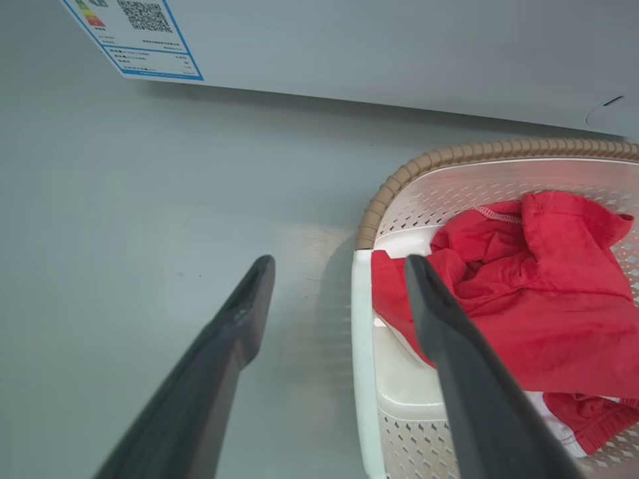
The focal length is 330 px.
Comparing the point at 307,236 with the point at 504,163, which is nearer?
the point at 504,163

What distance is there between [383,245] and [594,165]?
0.535ft

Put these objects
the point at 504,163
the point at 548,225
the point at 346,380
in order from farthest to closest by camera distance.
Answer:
the point at 346,380
the point at 548,225
the point at 504,163

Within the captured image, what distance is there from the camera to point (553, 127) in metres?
0.34

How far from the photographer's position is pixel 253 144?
0.33m

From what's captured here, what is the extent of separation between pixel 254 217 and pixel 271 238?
0.03 metres

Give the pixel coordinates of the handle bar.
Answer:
[359, 332]

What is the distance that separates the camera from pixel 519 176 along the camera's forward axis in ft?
0.71

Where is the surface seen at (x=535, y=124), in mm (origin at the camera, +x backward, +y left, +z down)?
(-357, -250, -134)

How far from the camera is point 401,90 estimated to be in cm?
29.4

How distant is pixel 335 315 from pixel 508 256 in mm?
160

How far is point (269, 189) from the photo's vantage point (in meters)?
0.33

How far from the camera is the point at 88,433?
26.8 centimetres

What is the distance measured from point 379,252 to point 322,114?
17.4 centimetres

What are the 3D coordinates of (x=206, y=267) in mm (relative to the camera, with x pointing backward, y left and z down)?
(-304, 104, 27)

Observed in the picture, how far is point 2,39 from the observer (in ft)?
1.05

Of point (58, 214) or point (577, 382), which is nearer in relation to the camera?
point (577, 382)

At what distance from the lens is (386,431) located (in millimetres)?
242
